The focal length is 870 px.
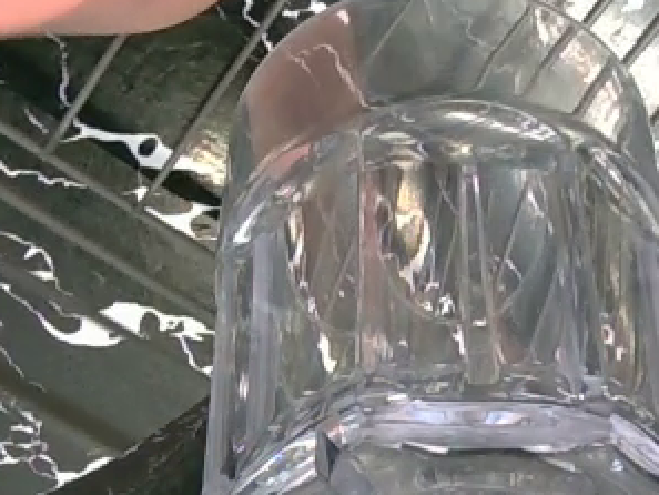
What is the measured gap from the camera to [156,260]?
304 millimetres

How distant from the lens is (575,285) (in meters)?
0.10

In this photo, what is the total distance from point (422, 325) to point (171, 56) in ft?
0.67

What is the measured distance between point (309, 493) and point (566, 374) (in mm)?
32

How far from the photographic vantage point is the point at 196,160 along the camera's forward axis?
293mm

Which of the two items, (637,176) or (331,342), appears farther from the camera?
(637,176)

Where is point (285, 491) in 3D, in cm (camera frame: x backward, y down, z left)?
(-9.7, 2.7, 0.5)

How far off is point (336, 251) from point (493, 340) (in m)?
0.02

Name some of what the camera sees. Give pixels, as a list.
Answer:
- small clear glass [444,320]

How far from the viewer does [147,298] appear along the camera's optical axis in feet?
1.01

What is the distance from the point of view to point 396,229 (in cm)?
10.8

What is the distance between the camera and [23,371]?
0.32 meters

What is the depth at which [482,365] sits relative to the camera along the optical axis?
0.306 feet

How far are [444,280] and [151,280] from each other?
0.714ft

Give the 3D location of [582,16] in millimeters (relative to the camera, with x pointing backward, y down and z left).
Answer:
(-279, -76, -83)

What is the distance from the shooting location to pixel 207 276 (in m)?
0.31

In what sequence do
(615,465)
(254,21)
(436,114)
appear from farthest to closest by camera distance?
(254,21) → (436,114) → (615,465)

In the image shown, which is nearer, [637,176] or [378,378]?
[378,378]
